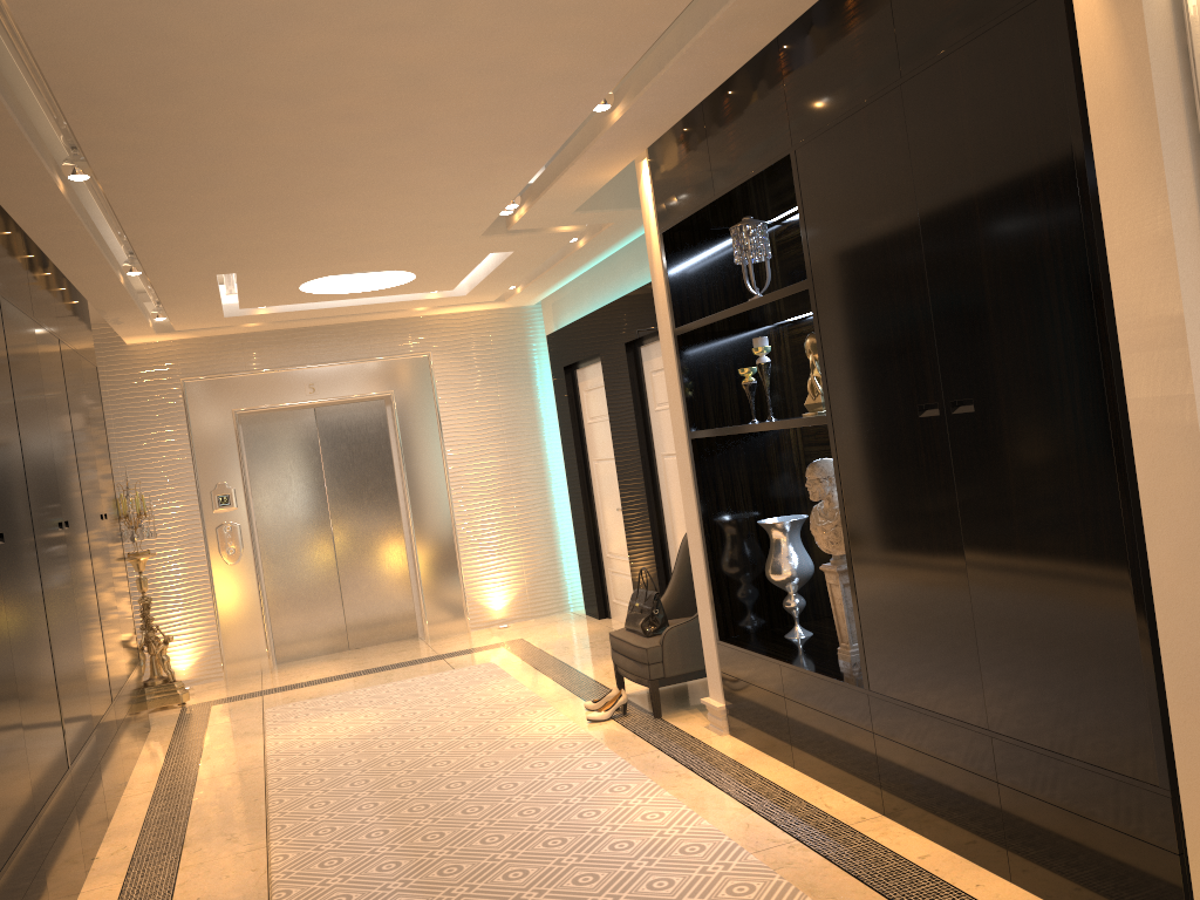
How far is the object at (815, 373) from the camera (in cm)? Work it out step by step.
Edge pixels: (808, 334), (815, 414)
Physical size ≈ 31.1 cm
Size in the image = √((815 - 808)² + (414 - 334)²) = 80 px
Focal length ≈ 1040 px
Distance from the camera = focal length · physical size / size in the image = 1040 · 31.1 / 80 = 404.3 cm
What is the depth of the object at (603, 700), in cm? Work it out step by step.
Edge pixels: (584, 708), (621, 690)
Physical size ≈ 21.7 cm
Size in the image = √((621 - 584)² + (708 - 690)²) = 41 px
Distance from the camera = focal length · physical size / size in the image = 1040 · 21.7 / 41 = 550.4 cm
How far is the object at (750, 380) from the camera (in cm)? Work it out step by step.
Edge pixels: (752, 338), (757, 423)
Physical size ≈ 36.1 cm
Size in the image = √((757 - 752)² + (423 - 338)²) = 85 px
Distance from the camera = focal length · physical size / size in the image = 1040 · 36.1 / 85 = 441.7 cm
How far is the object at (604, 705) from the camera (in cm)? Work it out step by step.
Edge pixels: (585, 717), (627, 697)
Physical size ≈ 23.7 cm
Size in the image = √((627 - 585)² + (717 - 697)²) = 47 px
Distance from the camera = focal length · physical size / size in the image = 1040 · 23.7 / 47 = 524.4 cm
